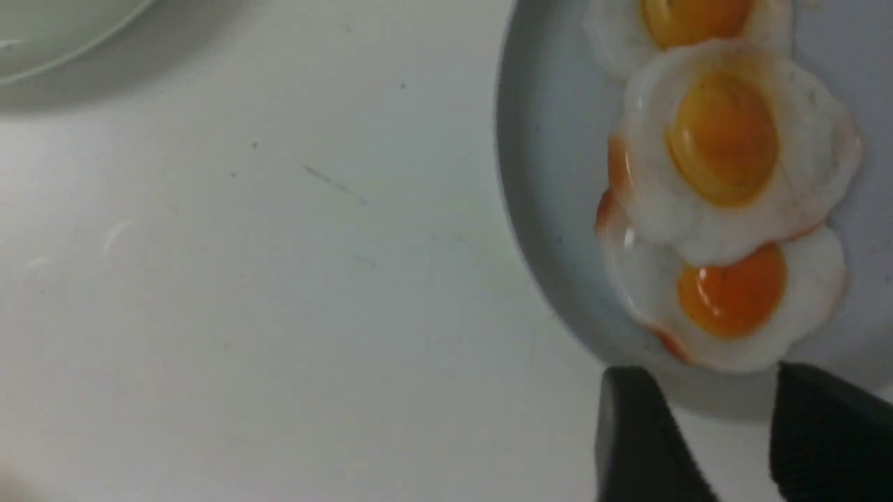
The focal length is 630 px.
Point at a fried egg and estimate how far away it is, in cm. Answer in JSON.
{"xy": [730, 314], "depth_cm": 22.1}
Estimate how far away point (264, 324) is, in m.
0.210
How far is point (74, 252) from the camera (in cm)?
20.1
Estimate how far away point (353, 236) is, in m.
0.212
